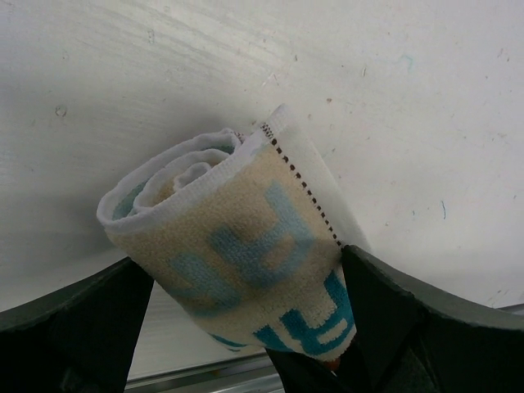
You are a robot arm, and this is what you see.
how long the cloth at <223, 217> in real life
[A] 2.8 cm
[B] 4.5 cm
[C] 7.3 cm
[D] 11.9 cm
D
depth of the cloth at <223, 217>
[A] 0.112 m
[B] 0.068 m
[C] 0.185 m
A
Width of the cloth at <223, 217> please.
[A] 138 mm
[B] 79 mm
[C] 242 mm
B
